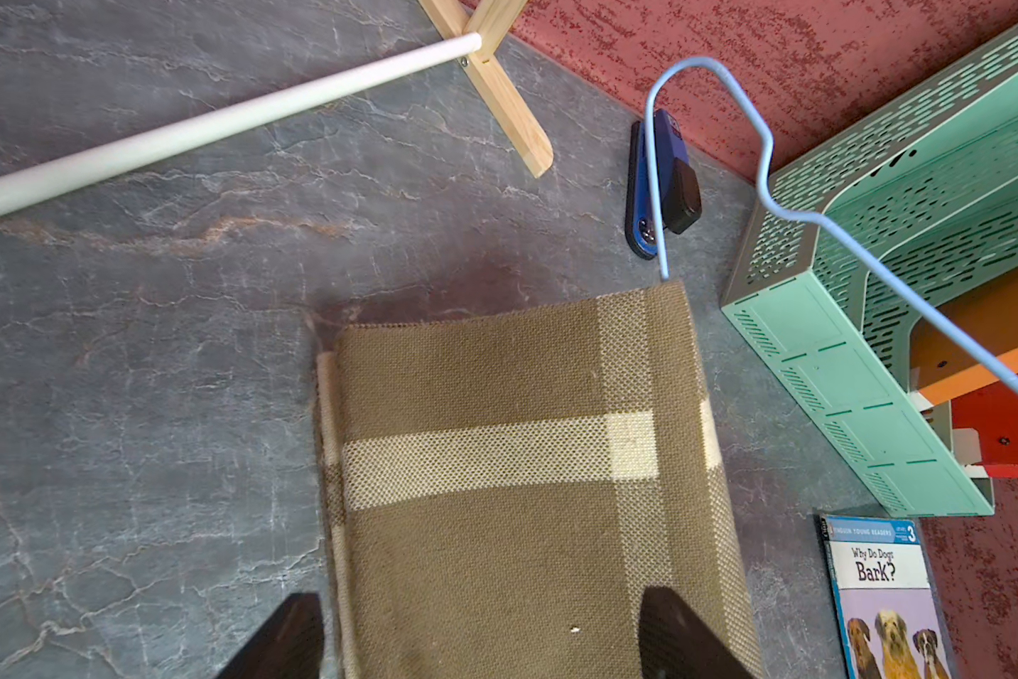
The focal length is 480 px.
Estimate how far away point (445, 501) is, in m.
0.220
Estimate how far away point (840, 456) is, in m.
0.541
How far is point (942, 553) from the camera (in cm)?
61.5
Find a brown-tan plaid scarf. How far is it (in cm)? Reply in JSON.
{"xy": [526, 485], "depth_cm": 21.1}
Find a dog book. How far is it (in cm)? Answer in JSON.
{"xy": [900, 672], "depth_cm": 45.7}
